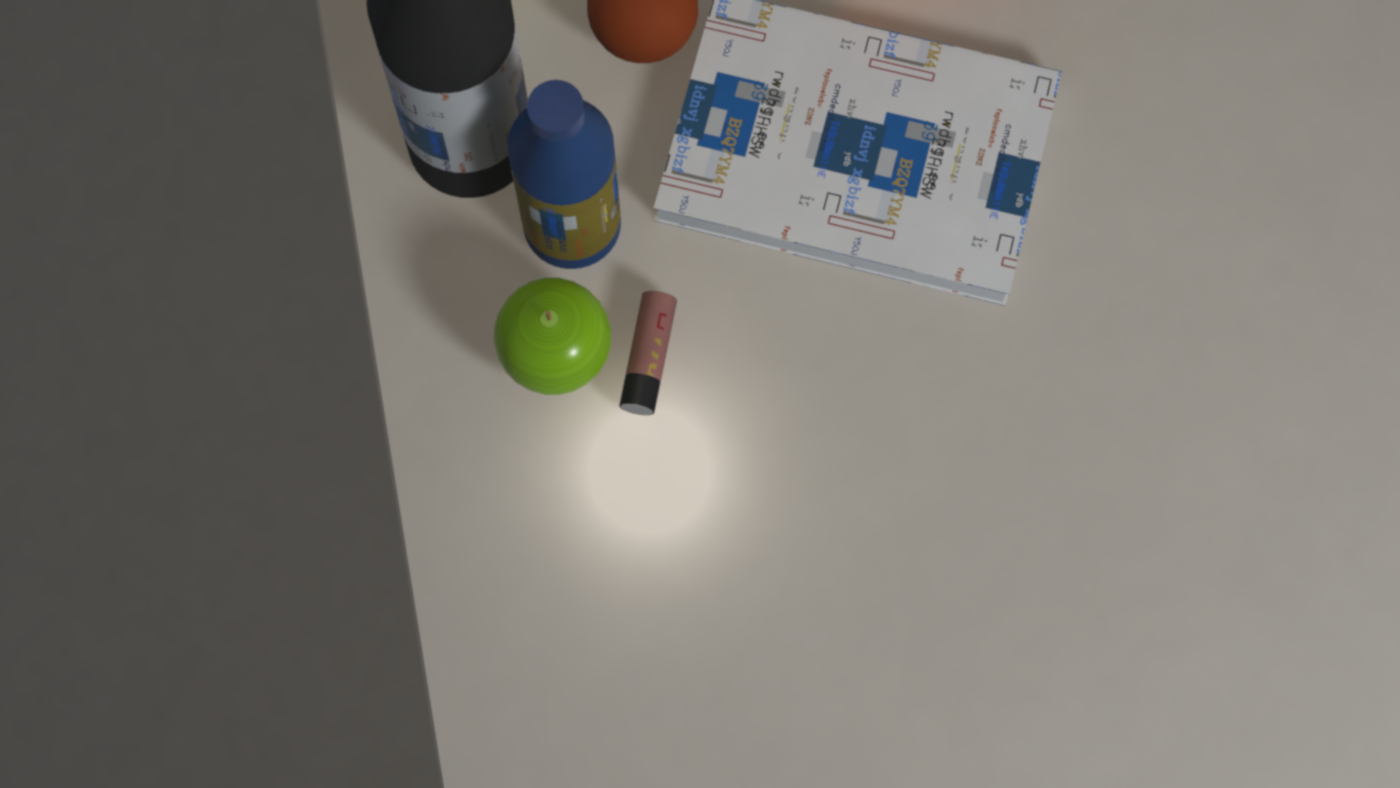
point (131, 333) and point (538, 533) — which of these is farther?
point (131, 333)

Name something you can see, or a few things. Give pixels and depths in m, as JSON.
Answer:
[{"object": "book", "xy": [859, 147], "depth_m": 1.436}, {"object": "battery", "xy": [648, 353], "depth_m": 1.397}]

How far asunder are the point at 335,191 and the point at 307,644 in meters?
0.442

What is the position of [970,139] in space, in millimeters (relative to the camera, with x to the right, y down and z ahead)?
(160, -151, 1437)

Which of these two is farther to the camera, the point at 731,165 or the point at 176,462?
the point at 176,462

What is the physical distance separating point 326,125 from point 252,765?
0.622 m

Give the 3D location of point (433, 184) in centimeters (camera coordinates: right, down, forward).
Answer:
(-15.8, -12.5, 144.4)

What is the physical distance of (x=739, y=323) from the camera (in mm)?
1425

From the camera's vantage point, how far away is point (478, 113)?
1.339 metres

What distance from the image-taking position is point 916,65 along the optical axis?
57.14 inches

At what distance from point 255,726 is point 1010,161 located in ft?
3.428

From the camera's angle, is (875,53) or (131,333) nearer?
(875,53)

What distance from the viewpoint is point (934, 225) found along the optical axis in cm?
142.1

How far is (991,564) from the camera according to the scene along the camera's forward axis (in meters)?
1.382

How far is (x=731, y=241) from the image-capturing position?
1440 millimetres

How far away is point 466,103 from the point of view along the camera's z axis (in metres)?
1.322

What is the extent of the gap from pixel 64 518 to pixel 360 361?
0.307 metres

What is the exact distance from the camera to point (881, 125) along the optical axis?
56.69 inches
